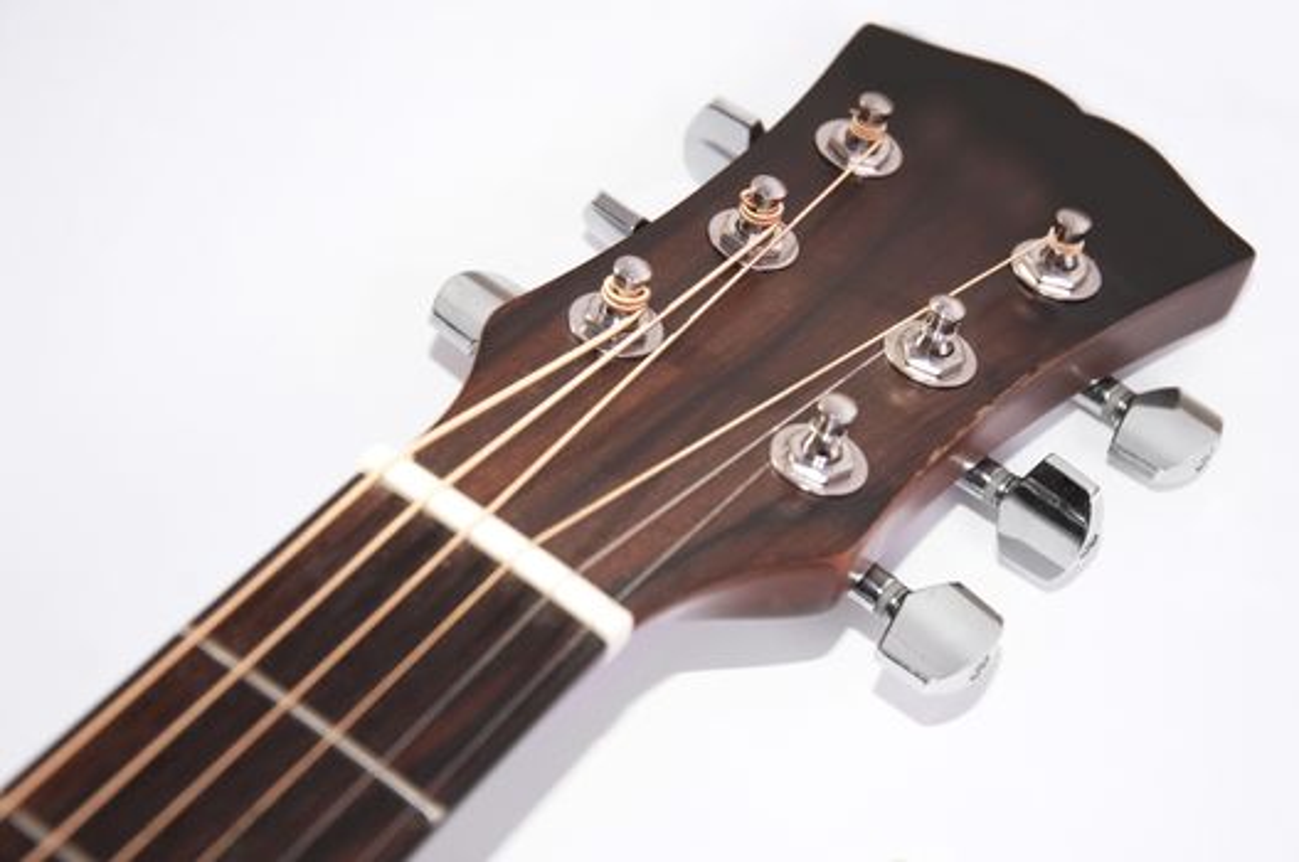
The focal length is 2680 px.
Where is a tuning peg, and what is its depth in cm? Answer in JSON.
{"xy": [1154, 432], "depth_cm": 51.9}
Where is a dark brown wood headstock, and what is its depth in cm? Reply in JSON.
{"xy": [844, 301], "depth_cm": 49.9}
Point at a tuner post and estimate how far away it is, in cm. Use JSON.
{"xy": [619, 309], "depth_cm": 47.9}
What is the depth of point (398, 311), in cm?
54.5
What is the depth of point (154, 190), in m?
0.556
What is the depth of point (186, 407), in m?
0.523
